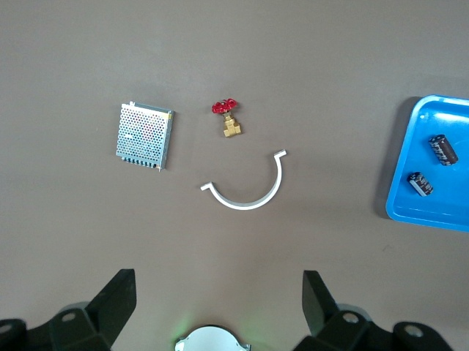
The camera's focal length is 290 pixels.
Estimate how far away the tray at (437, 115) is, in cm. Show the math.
Actual size ≈ 26.7 cm
Opposite edges: (427, 96), (427, 225)
Size in pixels = 225 − 96 = 129 px
Depth = focal length × actual size / size in pixels = 290 × 26.7 / 129 = 60.0 cm
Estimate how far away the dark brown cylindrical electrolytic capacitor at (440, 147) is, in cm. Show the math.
Actual size ≈ 6.6 cm
Opposite edges: (434, 136), (451, 164)
Size in pixels = √((451 − 434)² + (164 − 136)²) = 33 px
Depth = focal length × actual size / size in pixels = 290 × 6.6 / 33 = 58.0 cm
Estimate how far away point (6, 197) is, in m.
0.676
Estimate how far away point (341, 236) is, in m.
0.649
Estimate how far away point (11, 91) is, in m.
0.621
